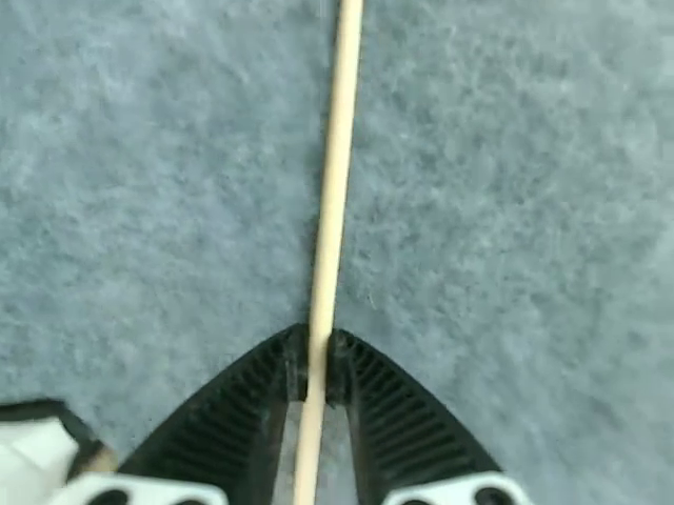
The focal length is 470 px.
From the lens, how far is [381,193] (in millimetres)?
113

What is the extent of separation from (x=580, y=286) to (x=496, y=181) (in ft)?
0.103

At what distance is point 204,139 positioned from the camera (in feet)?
0.386

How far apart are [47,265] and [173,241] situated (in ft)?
0.116

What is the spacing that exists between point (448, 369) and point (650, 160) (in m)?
0.066

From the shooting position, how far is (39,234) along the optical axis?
12.5 centimetres

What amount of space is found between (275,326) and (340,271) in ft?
0.073

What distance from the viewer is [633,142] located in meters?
0.106

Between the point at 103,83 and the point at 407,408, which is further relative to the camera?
the point at 103,83

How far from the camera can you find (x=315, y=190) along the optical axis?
0.380ft

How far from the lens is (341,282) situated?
0.117m

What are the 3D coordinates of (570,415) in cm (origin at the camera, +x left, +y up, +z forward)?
(-5.3, -3.9, 11.3)

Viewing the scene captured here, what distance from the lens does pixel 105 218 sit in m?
0.123

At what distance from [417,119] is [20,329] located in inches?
4.63

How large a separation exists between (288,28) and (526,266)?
7.9 cm

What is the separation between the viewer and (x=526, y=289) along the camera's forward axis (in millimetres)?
112

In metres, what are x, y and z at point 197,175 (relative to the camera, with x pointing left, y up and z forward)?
(0.038, 0.020, 0.119)

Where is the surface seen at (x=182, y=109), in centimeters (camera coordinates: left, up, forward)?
(4.1, 3.5, 11.8)

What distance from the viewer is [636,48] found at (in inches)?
4.07

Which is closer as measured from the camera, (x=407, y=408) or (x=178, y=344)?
(x=407, y=408)
